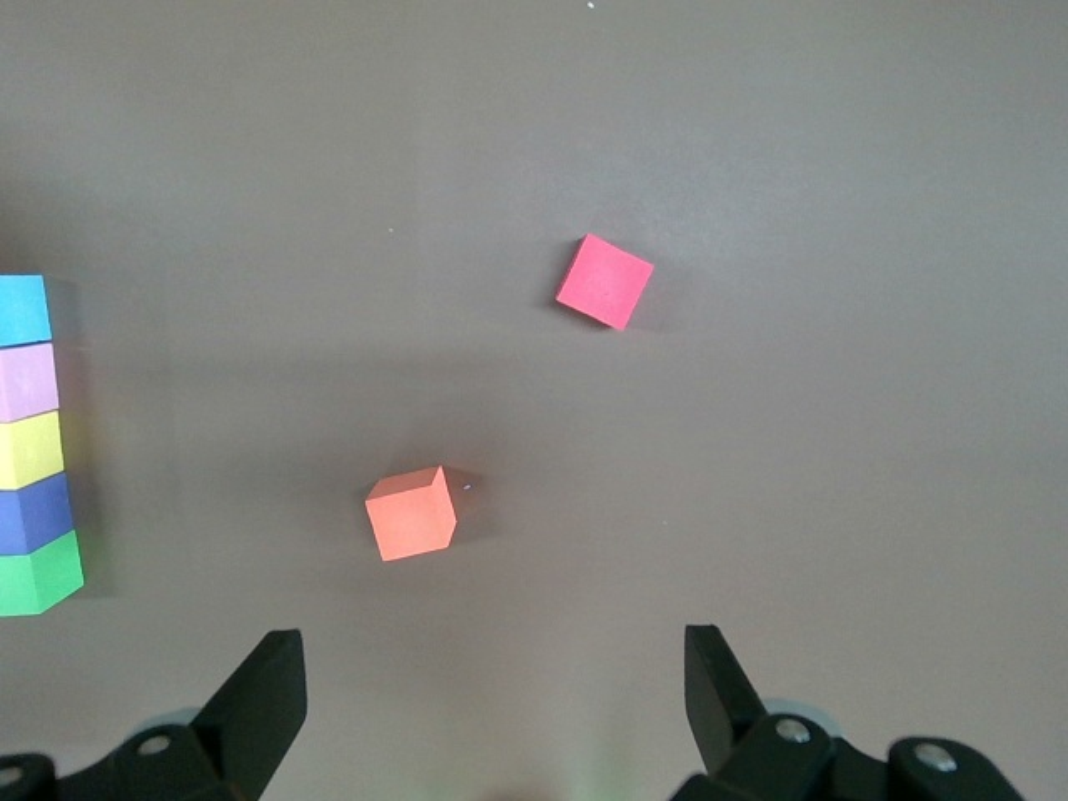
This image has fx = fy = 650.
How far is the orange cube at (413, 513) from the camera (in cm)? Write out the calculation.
Physical span ≈ 7.3 cm
Endpoints: (371, 524), (452, 504)
Apparent span = √((452 − 371)² + (524 − 504)²) = 83 px
Distance from the camera = focal length × physical span / apparent span = 650 × 7.3 / 83 = 57.2 cm
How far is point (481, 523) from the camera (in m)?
0.63
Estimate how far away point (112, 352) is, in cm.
59.8
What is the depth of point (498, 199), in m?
0.57
